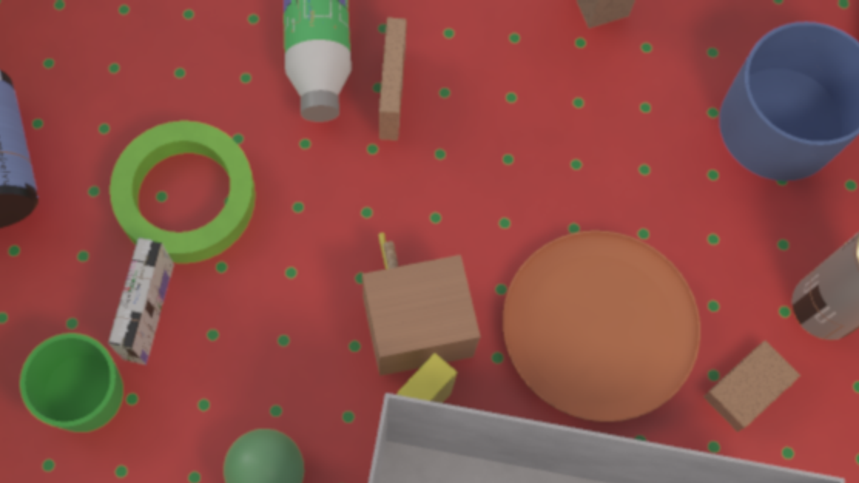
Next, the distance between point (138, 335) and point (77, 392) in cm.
7.3 centimetres

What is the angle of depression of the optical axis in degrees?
71°

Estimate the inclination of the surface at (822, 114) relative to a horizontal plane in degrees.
0°

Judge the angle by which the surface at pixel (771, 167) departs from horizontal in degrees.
88°

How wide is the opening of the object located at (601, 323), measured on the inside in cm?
14.4 centimetres

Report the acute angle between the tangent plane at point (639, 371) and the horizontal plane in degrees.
0°

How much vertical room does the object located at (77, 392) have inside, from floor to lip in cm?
4.1 centimetres

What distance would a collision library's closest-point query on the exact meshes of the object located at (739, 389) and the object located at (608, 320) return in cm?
1.8 centimetres

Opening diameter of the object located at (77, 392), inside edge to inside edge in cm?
6.1 centimetres

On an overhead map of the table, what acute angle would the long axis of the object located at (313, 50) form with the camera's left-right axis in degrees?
86°

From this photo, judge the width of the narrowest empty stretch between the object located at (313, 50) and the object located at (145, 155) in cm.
5.4 centimetres

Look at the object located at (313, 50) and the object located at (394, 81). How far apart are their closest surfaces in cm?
2.6 centimetres

